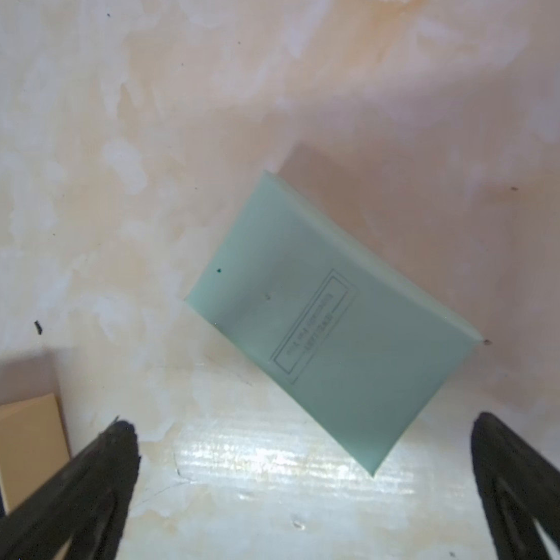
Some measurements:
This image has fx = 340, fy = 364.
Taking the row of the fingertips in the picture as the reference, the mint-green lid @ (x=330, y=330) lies above it.
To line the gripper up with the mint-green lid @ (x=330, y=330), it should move 0.8 centimetres to the right and 0.8 centimetres up.
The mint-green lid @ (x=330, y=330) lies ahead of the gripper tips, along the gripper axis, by 3.3 centimetres.
